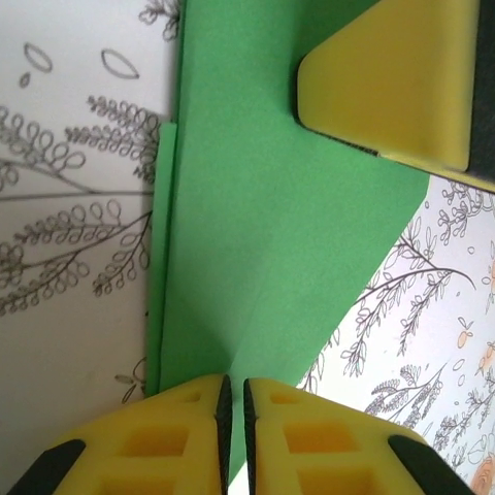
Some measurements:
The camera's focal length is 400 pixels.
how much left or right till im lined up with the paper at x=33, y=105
0.03 m to the left.
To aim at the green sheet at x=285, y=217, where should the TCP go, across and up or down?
0.01 m to the right; 0.04 m up.
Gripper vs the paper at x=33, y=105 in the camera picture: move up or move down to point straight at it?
Up.
